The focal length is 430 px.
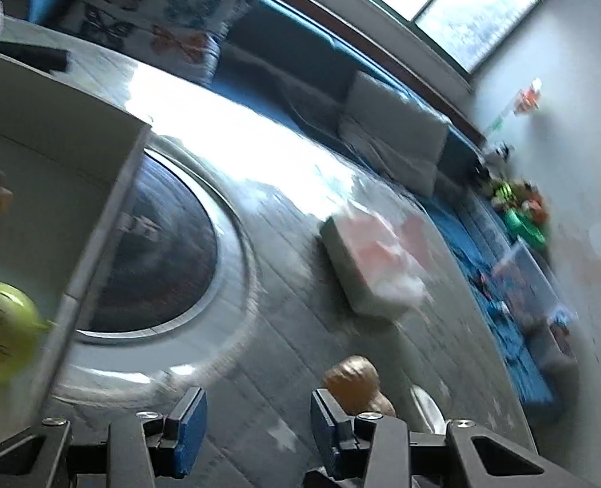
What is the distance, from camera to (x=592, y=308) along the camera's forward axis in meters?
1.69

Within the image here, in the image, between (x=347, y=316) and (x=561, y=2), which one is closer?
(x=347, y=316)

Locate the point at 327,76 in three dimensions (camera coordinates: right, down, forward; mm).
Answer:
(139, -796, 1917)

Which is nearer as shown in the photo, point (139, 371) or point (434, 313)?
point (139, 371)

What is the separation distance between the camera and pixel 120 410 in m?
0.21

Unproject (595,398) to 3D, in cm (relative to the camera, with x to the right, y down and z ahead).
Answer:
(137.2, 64.1, 150.6)

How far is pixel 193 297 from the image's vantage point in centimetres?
31.6

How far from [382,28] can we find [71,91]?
2.62 m

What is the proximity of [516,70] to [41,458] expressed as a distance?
319.6cm

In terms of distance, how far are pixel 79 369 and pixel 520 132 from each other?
9.077ft

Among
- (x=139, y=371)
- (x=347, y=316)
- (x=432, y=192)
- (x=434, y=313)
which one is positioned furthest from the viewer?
(x=432, y=192)

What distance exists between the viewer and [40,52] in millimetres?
346

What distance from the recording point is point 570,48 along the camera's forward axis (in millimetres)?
2167

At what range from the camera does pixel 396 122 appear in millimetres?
1987

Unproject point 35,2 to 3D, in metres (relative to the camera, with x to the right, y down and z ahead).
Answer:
(-0.727, -0.732, 0.904)

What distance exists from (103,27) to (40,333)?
147.1 centimetres

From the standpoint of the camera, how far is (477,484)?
0.210 ft

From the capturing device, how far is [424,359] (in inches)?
18.02

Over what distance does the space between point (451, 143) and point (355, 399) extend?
222.5 cm

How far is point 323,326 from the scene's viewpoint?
1.259 ft

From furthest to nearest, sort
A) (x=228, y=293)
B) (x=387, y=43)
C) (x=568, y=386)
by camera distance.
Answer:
(x=387, y=43), (x=568, y=386), (x=228, y=293)

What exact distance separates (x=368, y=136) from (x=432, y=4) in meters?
1.42

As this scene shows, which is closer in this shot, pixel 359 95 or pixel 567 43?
pixel 359 95
